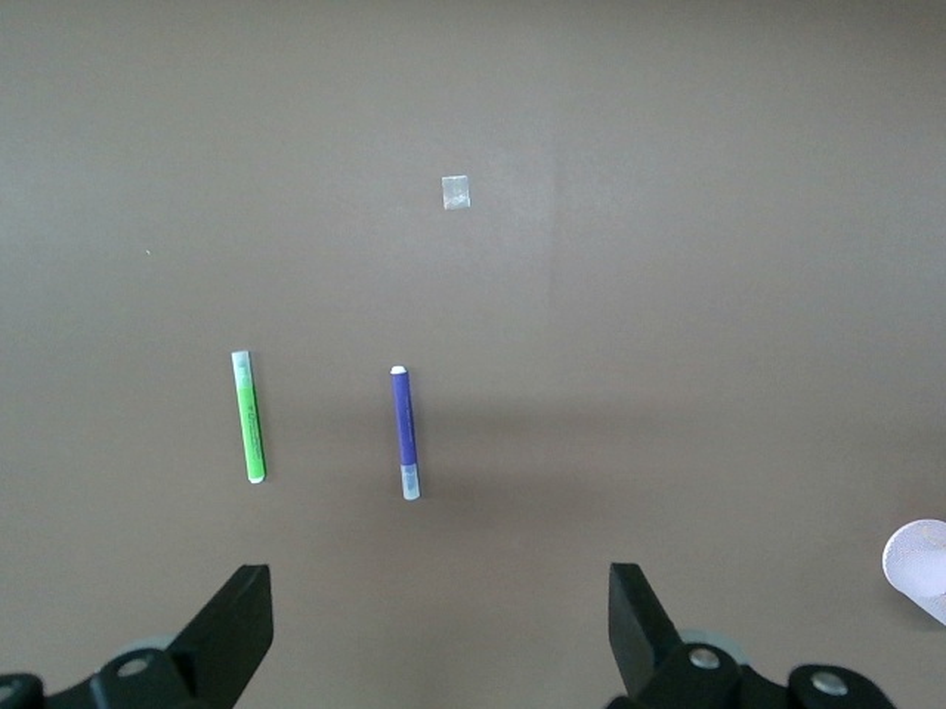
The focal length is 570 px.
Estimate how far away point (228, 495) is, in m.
0.581
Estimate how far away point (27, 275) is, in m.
0.558
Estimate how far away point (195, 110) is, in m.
0.533
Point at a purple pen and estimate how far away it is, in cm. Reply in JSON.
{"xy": [399, 375], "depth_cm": 55.2}
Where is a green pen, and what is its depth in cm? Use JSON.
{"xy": [241, 358], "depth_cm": 55.8}
